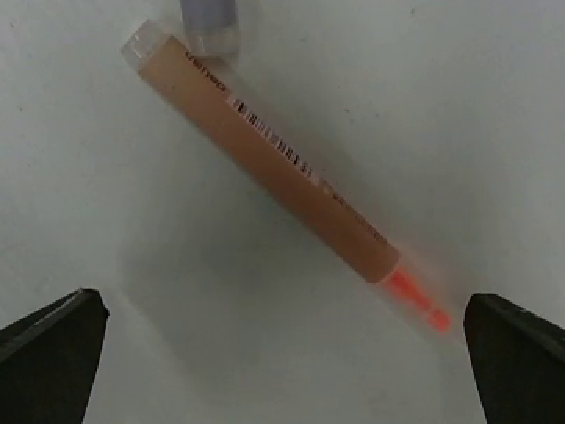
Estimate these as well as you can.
**Question:** Would you mind estimating how wide the orange pen located at (x=177, y=74) is in meters?
**Answer:** ~0.011 metres

**Question:** What is the longest measurement of the orange pen located at (x=177, y=74) in meters?
**Answer:** ~0.110 metres

**Question:** How far from the camera would you say the orange pen located at (x=177, y=74) is in meters?
**Answer:** ~0.137 metres

